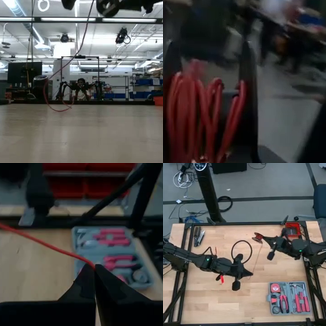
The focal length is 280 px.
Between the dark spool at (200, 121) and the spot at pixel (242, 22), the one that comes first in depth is the dark spool at (200, 121).
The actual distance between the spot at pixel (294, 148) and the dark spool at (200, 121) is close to 2.62 m.
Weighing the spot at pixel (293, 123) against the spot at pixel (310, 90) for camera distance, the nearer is the spot at pixel (293, 123).
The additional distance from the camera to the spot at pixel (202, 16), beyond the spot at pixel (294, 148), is 0.62 m.
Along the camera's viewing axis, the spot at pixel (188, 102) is 0.12 m out.
